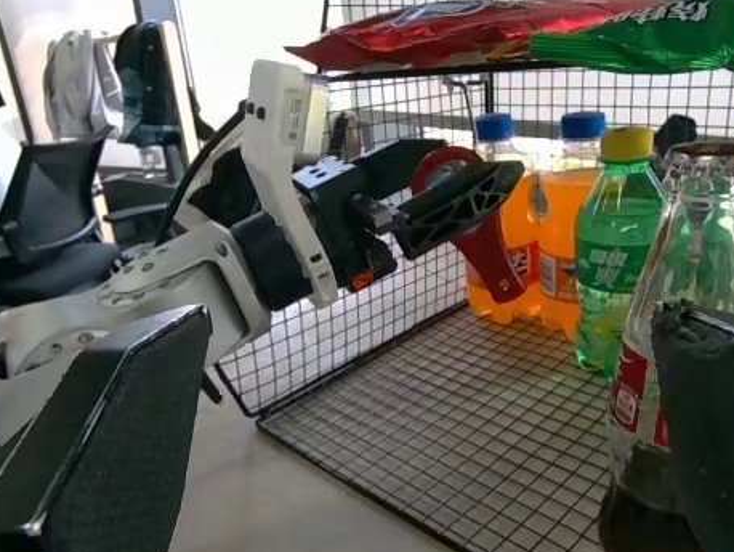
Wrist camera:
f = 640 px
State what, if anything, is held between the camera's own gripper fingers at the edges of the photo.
Nothing, the fingers are open.
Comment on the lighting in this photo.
Bright light comes from behind, washing out the background while the nearby gripper fingers look dark.
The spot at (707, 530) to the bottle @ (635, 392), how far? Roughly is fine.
Roughly 169 mm
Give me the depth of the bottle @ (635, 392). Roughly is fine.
Roughly 240 mm
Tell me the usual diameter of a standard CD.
12 centimetres
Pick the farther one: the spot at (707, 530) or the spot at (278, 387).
The spot at (278, 387)
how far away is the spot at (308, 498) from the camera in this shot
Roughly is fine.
Roughly 334 mm
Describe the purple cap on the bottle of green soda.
The cap on the green soda bottle is yellow, not purple.
